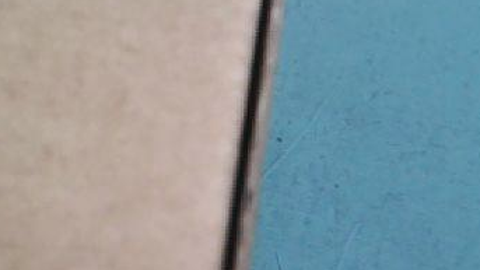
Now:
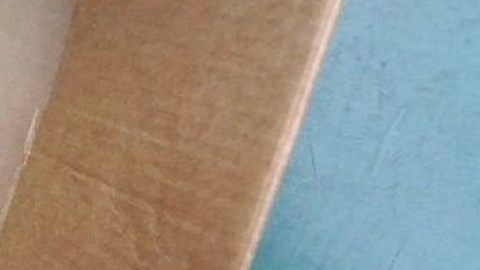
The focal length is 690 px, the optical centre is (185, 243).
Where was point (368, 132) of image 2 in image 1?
[328, 242]
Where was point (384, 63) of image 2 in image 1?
[337, 185]
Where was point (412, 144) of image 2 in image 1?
[369, 254]
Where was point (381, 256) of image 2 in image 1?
out of view
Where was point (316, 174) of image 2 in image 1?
out of view
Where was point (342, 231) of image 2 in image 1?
out of view
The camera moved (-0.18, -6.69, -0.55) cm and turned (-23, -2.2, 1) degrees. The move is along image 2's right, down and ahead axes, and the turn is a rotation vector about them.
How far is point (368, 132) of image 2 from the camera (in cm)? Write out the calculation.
Same point in image 1: (328, 242)
Lens distortion: small
With the camera's turn undone = (328, 242) rotated by (23, 2.2, -1) degrees = (368, -56)
Shift in y = -56 - 132 = -188 px
Pixels from centre = -56 - 243 = -299 px
Depth = (focal length * move down - pixels from centre * move ahead) / shift = (690 * (-6.69) - (-299) * (-0.55)) / (-188) = (-4616.1 - 164.45) / (-188) = -4780.55 / (-188) = 25.4 cm
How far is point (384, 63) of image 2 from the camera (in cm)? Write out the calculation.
Same point in image 1: (337, 185)
Lens distortion: small
With the camera's turn undone = (337, 185) rotated by (23, 2.2, -1) degrees = (383, -127)
Shift in y = -127 - 63 = -190 px
Pixels from centre = -127 - 243 = -370 px
Depth = (focal length * move down - pixels from centre * move ahead) / shift = (690 * (-6.69) - (-370) * (-0.55)) / (-190) = (-4616.1 - 203.5) / (-190) = -4819.6 / (-190) = 25.4 cm
